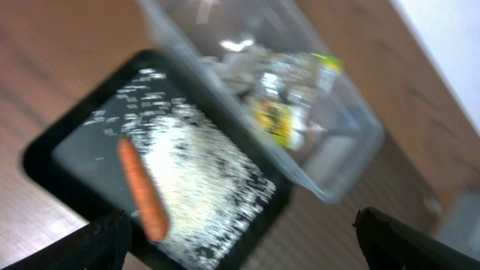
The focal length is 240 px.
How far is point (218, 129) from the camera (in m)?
0.341
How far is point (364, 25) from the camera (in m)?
0.453
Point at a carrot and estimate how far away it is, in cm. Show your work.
Location: (154, 217)
Edges: (125, 137), (161, 240)
Size in the image = √((161 − 125)² + (240 − 137)²) = 109 px
Actual size ≈ 13.0 cm
Depth = focal length × actual size / size in the image = 240 × 13.0 / 109 = 28.6 cm
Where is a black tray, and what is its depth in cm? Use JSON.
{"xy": [67, 184], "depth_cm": 27.8}
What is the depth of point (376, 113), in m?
0.453
